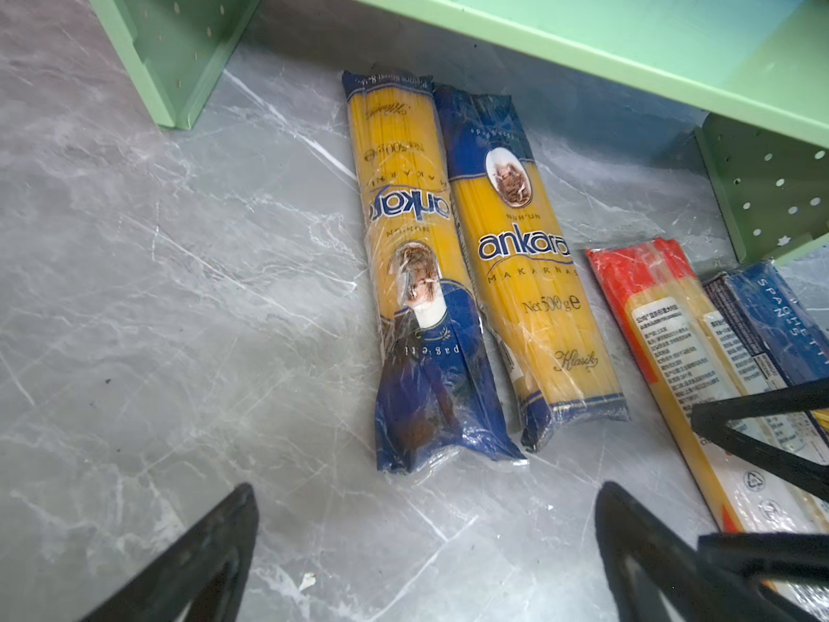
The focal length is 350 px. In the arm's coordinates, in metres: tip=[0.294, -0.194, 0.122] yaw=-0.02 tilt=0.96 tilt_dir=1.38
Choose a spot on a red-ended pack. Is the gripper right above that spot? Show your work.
Red-ended pack: at (665, 333)
Spot straight below the gripper: (377, 501)
Gap right in the picture ≈ 0.191 m
Gap up in the picture ≈ 0.095 m
Picture right, in the arm's axes = (cos(yaw), sin(yaw)) = (cos(-0.02), sin(-0.02)) = (1.000, -0.020)
Picture up, in the arm's axes = (-sin(yaw), cos(yaw)) = (0.020, 1.000)
Move = gap right * picture right + gap up * picture up = 0.191 * (1.000, -0.020) + 0.095 * (0.020, 1.000) = (0.193, 0.091) m
New position = tip + move = (0.294, -0.194) + (0.193, 0.091) = (0.487, -0.103) m
Distance to move = sqrt(0.193^2 + 0.091^2) = 0.213 m
Lined up (within 0.02 m)? 0.213 >= 0.02, so no
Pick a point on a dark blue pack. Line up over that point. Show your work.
Dark blue pack: at (783, 317)
Spot straight below the gripper: (377, 501)
Gap right in the picture ≈ 0.290 m
Gap up in the picture ≈ 0.111 m
Picture right, in the arm's axes = (cos(yaw), sin(yaw)) = (cos(-0.02), sin(-0.02)) = (1.000, -0.020)
Picture up, in the arm's axes = (-sin(yaw), cos(yaw)) = (0.020, 1.000)
Move = gap right * picture right + gap up * picture up = 0.290 * (1.000, -0.020) + 0.111 * (0.020, 1.000) = (0.292, 0.105) m
New position = tip + move = (0.294, -0.194) + (0.292, 0.105) = (0.586, -0.089) m
Distance to move = sqrt(0.292^2 + 0.105^2) = 0.310 m
Lined up to begin with (within 0.02 m)? 0.310 >= 0.02, so no
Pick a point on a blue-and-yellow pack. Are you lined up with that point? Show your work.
Blue-and-yellow pack: at (416, 323)
Spot straight below the gripper: (377, 501)
Gap right in the picture ≈ 0.013 m
Gap up in the picture ≈ 0.084 m
Picture right, in the arm's axes = (cos(yaw), sin(yaw)) = (cos(-0.02), sin(-0.02)) = (1.000, -0.020)
Picture up, in the arm's axes = (-sin(yaw), cos(yaw)) = (0.020, 1.000)
Move = gap right * picture right + gap up * picture up = 0.013 * (1.000, -0.020) + 0.084 * (0.020, 1.000) = (0.015, 0.084) m
New position = tip + move = (0.294, -0.194) + (0.015, 0.084) = (0.309, -0.110) m
Distance to move = sqrt(0.015^2 + 0.084^2) = 0.085 m
Lined up (within 0.02 m)? 0.085 >= 0.02, so no
